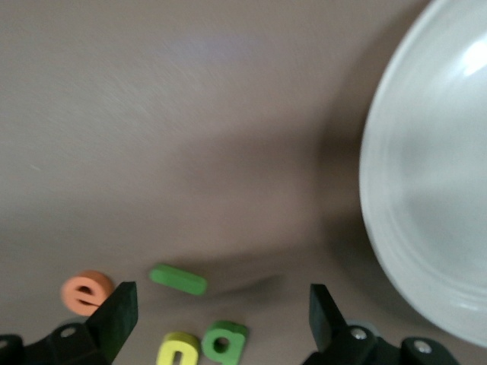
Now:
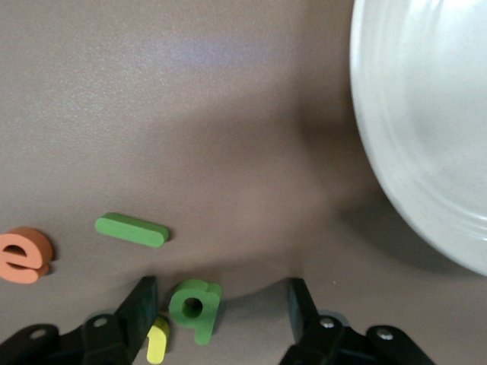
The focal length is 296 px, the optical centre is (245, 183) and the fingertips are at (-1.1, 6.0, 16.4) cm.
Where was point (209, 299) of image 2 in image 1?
[235, 338]
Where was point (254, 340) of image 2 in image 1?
out of view
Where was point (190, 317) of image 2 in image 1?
[219, 353]
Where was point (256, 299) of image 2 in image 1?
[274, 340]
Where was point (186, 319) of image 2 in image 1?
[216, 354]
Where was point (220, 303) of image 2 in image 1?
[244, 343]
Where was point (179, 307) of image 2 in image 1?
[211, 344]
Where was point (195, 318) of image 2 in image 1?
[223, 353]
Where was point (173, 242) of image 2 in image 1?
[211, 291]
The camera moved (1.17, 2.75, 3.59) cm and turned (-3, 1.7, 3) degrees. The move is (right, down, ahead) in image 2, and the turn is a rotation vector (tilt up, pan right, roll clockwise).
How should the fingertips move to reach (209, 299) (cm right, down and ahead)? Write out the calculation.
In image 1: (235, 338)
Lens distortion: small
Without the rotation = (235, 338) rotated by (3, -1.7, -3) degrees = (234, 319)
Shift in x = 234 - 209 = 25 px
Pixels from centre = 234 - 245 = -11 px
Depth = (focal length * move right - pixels from centre * move ahead) / shift = (296 * 1.17 - (-11) * 3.59) / 25 = (346.32 - (-39.49)) / 25 = 385.81 / 25 = 15.4 cm
Right of the camera = (x - centre x) * depth / focal length = (209 - 245) * 15.4 / 296 = -1.9 cm
Down from the camera = (y - centre y) * depth / focal length = (299 - 183) * 15.4 / 296 = 6.0 cm
Offset = (right, down, depth) - fingertips = (-1.9, 6.0, 15.4) - (-1.1, 6.0, 16.4) = (-0.8, 0.0, -1.0) cm
Between the fingers? yes
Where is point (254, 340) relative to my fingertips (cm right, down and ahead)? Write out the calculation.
In image 1: out of view, so can't triangulate
Estimated depth ~ 15.9 cm
Right of the camera = (x - centre x) * depth / focal length = (254 - 245) * 15.9 / 296 = 0.5 cm
Down from the camera = (y - centre y) * depth / focal length = (340 - 183) * 15.9 / 296 = 8.4 cm
Offset = (right, down, depth) - fingertips = (0.5, 8.4, 15.9) - (-1.1, 6.0, 16.4) = (1.6, 2.4, -0.5) cm
Between the fingers? no
